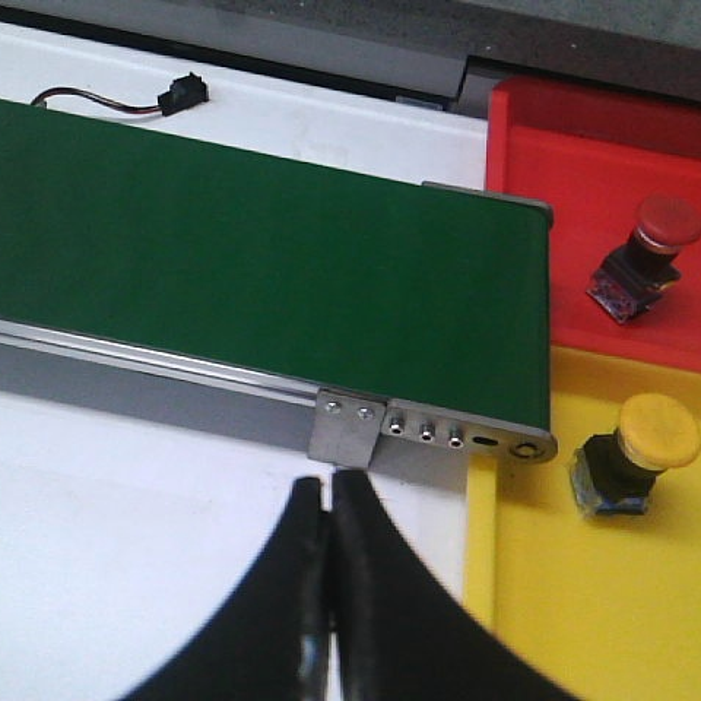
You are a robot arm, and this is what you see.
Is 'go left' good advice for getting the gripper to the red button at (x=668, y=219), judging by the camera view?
no
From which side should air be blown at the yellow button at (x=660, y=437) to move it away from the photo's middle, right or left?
left
